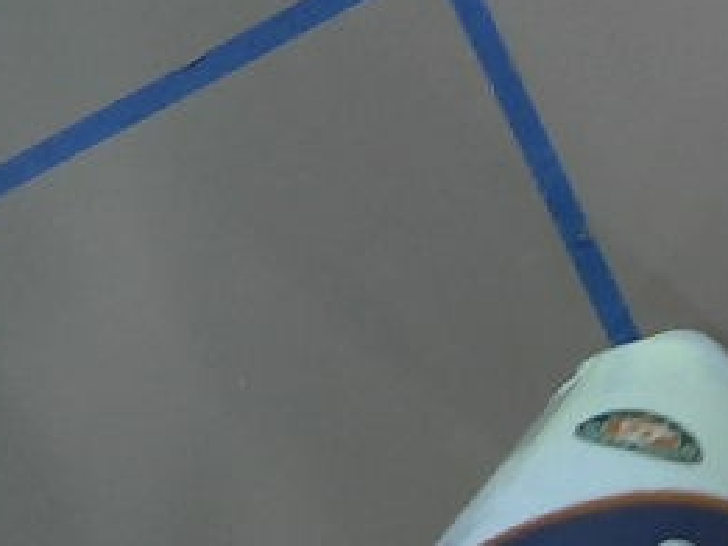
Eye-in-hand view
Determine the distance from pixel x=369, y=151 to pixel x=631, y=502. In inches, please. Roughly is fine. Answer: It comes to 7 inches.
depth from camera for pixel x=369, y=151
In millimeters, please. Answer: It's about 418 millimeters away.
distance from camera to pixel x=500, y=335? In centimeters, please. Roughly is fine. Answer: Estimated at 41 centimeters.
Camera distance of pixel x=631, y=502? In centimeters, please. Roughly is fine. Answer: The camera is 26 centimeters from pixel x=631, y=502.
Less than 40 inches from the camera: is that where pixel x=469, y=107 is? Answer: Yes
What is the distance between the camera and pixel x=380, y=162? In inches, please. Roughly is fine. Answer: 16 inches.
